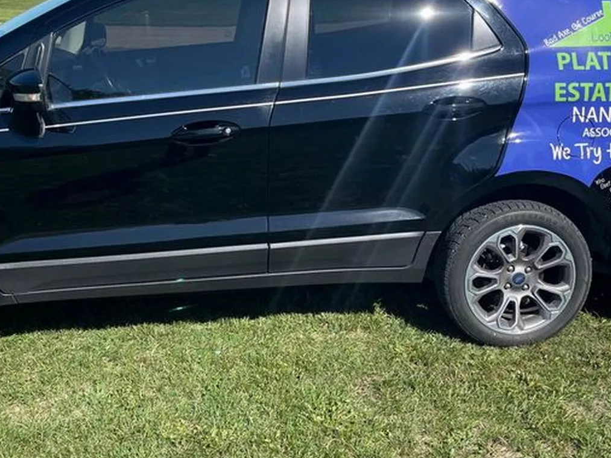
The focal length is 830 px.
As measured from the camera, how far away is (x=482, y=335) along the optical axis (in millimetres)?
3900

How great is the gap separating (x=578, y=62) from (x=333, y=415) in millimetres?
1879

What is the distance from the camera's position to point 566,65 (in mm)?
3637

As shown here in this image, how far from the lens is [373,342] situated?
156 inches

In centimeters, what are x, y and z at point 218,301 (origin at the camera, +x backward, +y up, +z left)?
(-445, -38, 47)

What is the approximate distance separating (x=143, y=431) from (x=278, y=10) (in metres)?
1.85

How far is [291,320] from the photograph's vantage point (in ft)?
13.8

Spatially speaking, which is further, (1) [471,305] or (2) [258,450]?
(1) [471,305]

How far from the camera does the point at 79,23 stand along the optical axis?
3.55 m

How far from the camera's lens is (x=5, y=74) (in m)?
3.48

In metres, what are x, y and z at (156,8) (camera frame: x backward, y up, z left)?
(-3.66, 0.99, 0.67)

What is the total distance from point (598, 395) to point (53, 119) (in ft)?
8.40

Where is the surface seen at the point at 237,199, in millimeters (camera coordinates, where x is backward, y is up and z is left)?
(-3614, 132, 295)

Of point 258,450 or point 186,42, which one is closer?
point 258,450

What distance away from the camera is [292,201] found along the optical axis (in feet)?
12.0

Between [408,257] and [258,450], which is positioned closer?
[258,450]

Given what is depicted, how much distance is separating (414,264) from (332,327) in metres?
0.57

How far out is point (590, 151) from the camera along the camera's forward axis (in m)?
3.73

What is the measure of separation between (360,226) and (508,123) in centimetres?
80

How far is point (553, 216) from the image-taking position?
3806 millimetres

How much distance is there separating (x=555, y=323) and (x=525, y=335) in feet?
0.51
